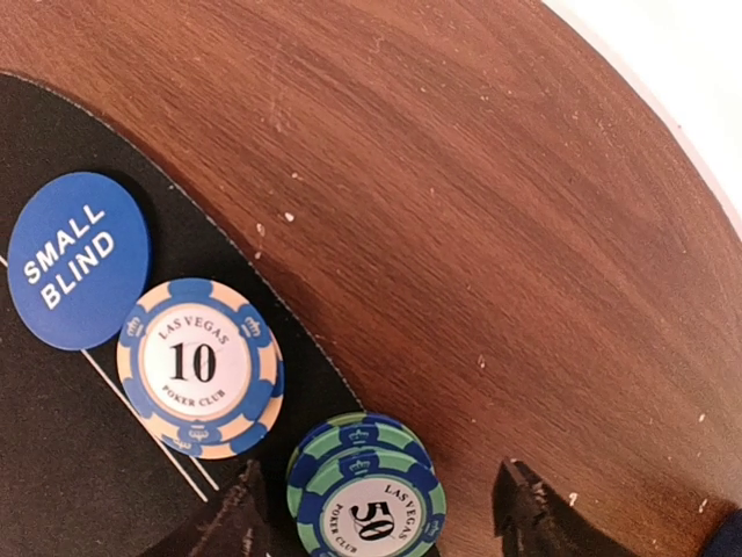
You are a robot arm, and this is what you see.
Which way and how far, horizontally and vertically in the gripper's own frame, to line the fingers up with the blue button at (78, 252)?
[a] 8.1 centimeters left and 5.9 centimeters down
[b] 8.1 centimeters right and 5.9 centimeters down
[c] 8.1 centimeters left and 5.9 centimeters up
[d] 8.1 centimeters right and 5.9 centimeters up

[c] 8.1 centimeters left and 5.9 centimeters up

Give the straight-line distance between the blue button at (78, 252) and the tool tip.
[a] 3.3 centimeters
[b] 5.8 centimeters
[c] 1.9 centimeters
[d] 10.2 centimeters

[d] 10.2 centimeters

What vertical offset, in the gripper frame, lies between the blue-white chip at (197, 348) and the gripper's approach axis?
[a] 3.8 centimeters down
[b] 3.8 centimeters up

[b] 3.8 centimeters up

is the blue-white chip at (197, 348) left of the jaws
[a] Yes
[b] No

[a] Yes

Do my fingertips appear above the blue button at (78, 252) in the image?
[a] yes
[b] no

[b] no

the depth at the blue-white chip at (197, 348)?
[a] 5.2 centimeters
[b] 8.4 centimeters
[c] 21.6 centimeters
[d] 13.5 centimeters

[b] 8.4 centimeters

